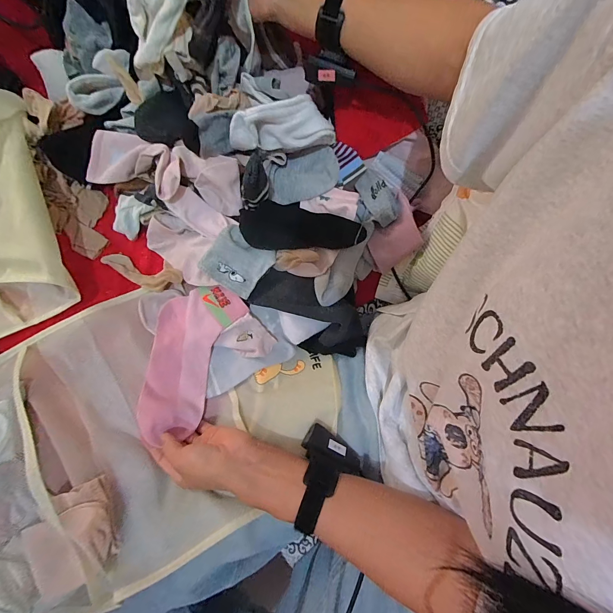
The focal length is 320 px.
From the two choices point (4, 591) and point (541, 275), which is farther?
point (4, 591)

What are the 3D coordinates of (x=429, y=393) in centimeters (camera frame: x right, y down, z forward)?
(12.6, 8.9, 32.1)

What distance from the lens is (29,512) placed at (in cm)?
37.0

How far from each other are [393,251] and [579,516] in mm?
399

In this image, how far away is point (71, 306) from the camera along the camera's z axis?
44.7 centimetres

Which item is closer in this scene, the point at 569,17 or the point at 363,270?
the point at 569,17

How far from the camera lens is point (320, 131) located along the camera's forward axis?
43.8cm

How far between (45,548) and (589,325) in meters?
0.536

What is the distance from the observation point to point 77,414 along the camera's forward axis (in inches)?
16.79

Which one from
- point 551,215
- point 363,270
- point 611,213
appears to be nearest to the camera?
point 611,213

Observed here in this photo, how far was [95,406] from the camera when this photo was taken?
43.0cm

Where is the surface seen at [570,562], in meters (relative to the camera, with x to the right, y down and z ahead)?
(0.135, 0.131, 0.159)

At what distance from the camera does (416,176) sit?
527 mm

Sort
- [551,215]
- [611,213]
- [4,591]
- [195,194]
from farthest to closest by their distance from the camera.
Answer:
1. [195,194]
2. [4,591]
3. [551,215]
4. [611,213]

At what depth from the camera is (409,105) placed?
45.7 centimetres

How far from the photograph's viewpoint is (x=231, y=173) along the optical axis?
0.446 metres

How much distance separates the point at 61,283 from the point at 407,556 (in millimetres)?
517

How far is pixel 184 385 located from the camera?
0.442 m

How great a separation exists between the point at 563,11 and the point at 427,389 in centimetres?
30.0

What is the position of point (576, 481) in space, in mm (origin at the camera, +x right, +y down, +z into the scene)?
(140, 91, 162)

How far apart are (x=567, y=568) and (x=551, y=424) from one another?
0.070 m

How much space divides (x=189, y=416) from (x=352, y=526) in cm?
24.7

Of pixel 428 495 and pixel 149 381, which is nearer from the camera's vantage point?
pixel 428 495
